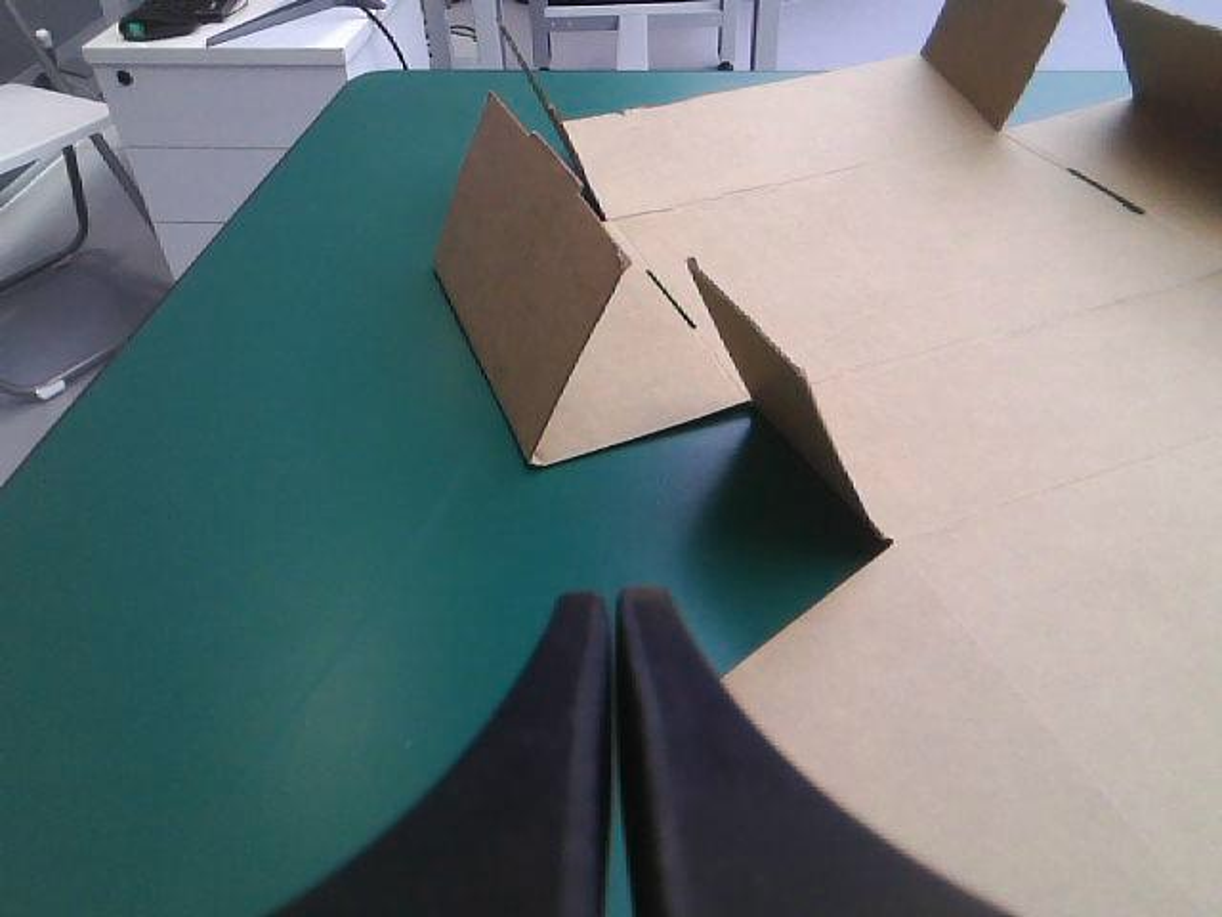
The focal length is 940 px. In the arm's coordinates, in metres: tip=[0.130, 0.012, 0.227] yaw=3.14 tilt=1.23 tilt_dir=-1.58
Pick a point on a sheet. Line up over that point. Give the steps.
Sheet: at (993, 480)
Going straight down, the gripper lands: below the image
Gap right in the image: about 0.160 m
Gap up in the image: about 0.200 m
Image right, in the arm's axes = (cos(yaw), sin(yaw)) = (cos(3.14), sin(3.14)) = (-1.000, 0.002)
Image up, in the arm's axes = (-sin(yaw), cos(yaw)) = (-0.002, -1.000)
Move = gap right * image right + gap up * image up = 0.160 * (-1.000, 0.002) + 0.200 * (-0.002, -1.000) = (-0.160, -0.200) m
Target = tip + move = (0.130, 0.012) + (-0.160, -0.200) = (-0.030, -0.188) m
Length of the move = sqrt((-0.160)^2 + (-0.200)^2) = 0.256 m
Lined up before the move (within 0.02 m)? 0.256 >= 0.02, so no
